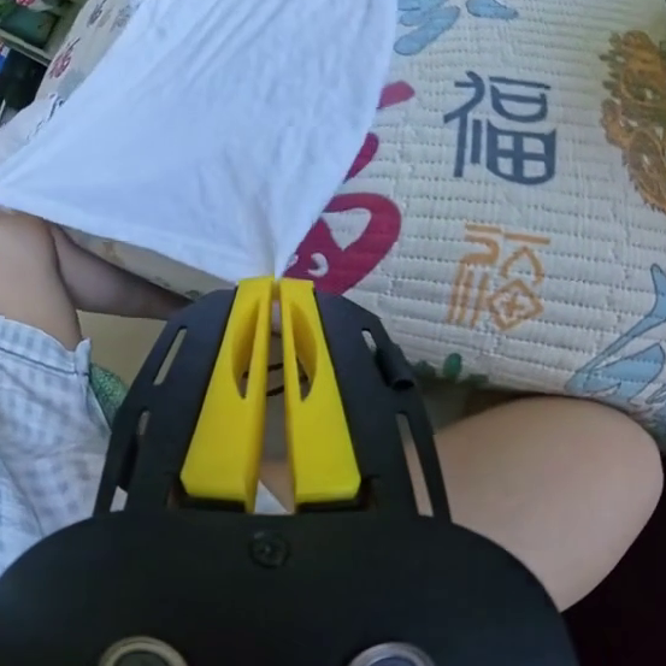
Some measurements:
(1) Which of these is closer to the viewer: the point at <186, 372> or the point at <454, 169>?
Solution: the point at <186, 372>
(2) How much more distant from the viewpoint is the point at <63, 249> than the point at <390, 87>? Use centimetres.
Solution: about 22.0 centimetres
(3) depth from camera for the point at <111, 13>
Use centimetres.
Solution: about 39.7 centimetres
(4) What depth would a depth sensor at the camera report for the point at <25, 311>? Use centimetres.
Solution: about 33.4 centimetres
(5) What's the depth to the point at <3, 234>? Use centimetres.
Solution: about 36.7 centimetres
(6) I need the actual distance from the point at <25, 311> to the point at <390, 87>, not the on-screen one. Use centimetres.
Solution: about 50.5 centimetres
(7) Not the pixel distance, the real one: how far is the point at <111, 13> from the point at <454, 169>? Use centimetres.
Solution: about 78.3 centimetres
